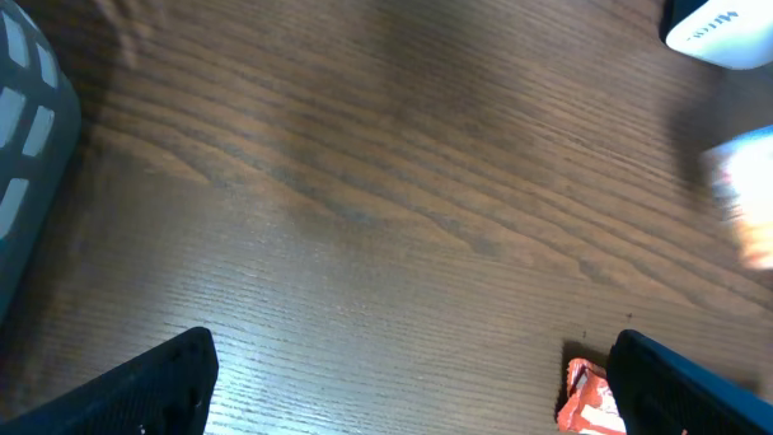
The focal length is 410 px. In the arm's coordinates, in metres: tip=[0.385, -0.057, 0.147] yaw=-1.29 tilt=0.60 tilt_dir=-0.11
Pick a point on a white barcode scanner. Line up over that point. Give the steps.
White barcode scanner: pixel (739, 20)
Spot straight below the gripper: (342, 285)
Error right in the image ≈ 0.255 m
Error up in the image ≈ 0.175 m
Image right, in the arm's axes = (cos(yaw), sin(yaw)) = (cos(-1.29), sin(-1.29)) = (0.277, -0.961)
Image up, in the arm's axes = (-sin(yaw), cos(yaw)) = (0.961, 0.277)
Move = error right × image right + error up × image up = 0.255 × (0.277, -0.961) + 0.175 × (0.961, 0.277) = (0.239, -0.197) m
New position = tip + move = (0.385, -0.057) + (0.239, -0.197) = (0.624, -0.254) m
Distance to move = √(0.239² + (-0.197)²) = 0.310 m
Already lined up (within 0.02 m)? 0.310 ≥ 0.02, so no
